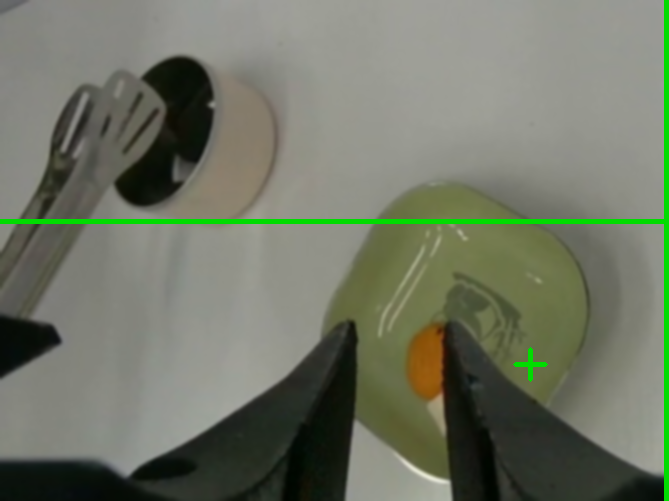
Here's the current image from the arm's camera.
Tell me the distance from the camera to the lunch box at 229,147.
47.4 centimetres

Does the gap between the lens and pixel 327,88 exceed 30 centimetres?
yes

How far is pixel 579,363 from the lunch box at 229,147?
26.8 centimetres

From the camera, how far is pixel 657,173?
34.3 centimetres

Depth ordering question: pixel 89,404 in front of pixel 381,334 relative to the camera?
no

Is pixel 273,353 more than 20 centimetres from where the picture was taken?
yes

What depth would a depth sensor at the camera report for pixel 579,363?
34.8 centimetres

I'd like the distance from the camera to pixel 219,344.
51.1 centimetres

